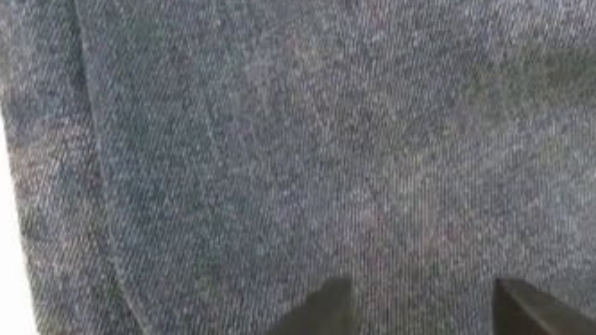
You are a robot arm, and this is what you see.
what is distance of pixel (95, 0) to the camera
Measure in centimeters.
about 15.5 centimeters

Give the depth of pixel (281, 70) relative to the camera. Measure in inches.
about 5.7 inches

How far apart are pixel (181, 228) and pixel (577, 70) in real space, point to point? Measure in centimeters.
about 10.0 centimeters

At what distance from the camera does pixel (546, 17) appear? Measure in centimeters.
about 13.2 centimeters

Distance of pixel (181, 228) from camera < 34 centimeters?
yep

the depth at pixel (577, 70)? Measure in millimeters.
about 130 millimeters

